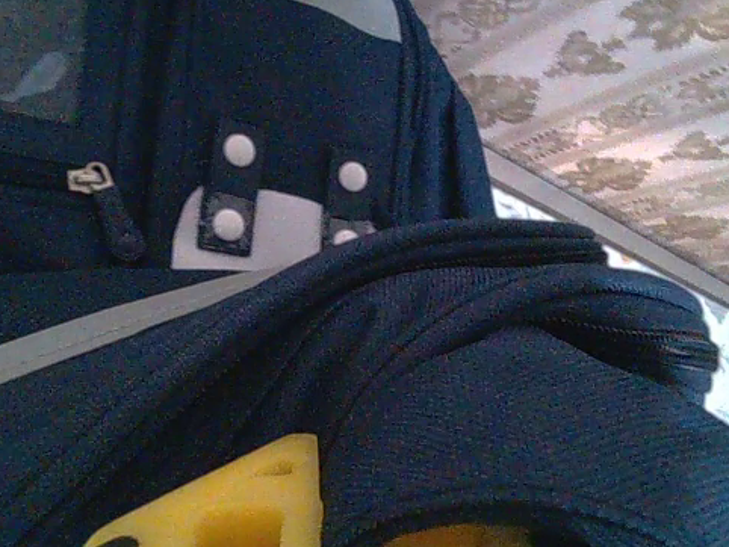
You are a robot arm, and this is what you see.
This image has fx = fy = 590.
Of point x=710, y=0 and point x=726, y=448, which one is farther from the camera?
Point x=710, y=0.
So how much further back is point x=608, y=127 than point x=303, y=440, then?
Around 34 cm.
In terms of depth, which comes first from the camera: point x=210, y=210 or point x=705, y=144?
Point x=210, y=210.
Report the depth value at point x=536, y=454.
Around 6 cm.
